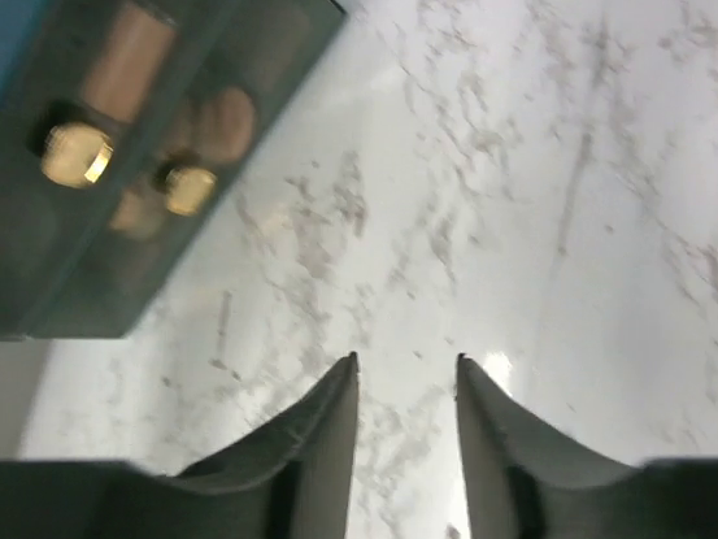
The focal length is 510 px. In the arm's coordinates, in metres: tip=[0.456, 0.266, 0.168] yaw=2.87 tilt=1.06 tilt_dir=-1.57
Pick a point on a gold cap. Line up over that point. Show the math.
Gold cap: at (79, 150)
Spot straight below the gripper: (525, 370)
Error right in the picture ≈ -0.219 m
Error up in the picture ≈ 0.124 m
Picture right, in the arm's axes = (cos(yaw), sin(yaw)) = (cos(2.87), sin(2.87)) = (-0.963, 0.268)
Picture up, in the arm's axes = (-sin(yaw), cos(yaw)) = (-0.268, -0.963)
Move = error right × picture right + error up × picture up = -0.219 × (-0.963, 0.268) + 0.124 × (-0.268, -0.963) = (0.178, -0.178) m
New position = tip + move = (0.456, 0.266) + (0.178, -0.178) = (0.634, 0.088) m
Distance to move = √(0.178² + (-0.178)²) = 0.252 m
Lined up already (within 0.02 m)? 0.252 ≥ 0.02, so no
